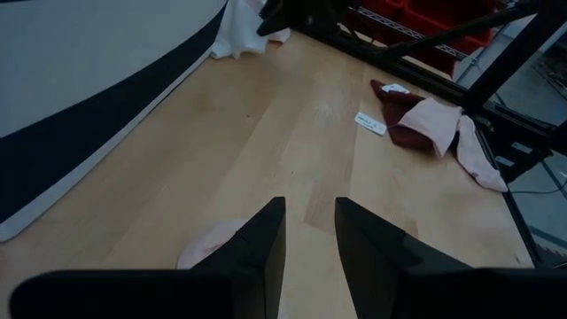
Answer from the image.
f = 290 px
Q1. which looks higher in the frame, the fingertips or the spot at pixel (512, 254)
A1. In the frame, the fingertips appear higher than the spot at pixel (512, 254).

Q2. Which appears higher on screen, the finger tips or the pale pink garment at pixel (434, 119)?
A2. In the frame, the pale pink garment at pixel (434, 119) appears higher than the finger tips.

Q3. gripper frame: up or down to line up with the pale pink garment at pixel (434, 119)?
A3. It's down in the gripper's frame.

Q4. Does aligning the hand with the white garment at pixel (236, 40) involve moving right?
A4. no

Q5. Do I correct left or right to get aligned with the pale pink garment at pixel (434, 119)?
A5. Pretty sure it's right.

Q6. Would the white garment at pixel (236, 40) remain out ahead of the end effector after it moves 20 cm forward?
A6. yes

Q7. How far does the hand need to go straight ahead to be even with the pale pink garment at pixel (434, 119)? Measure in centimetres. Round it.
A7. The pale pink garment at pixel (434, 119): 34 cm.

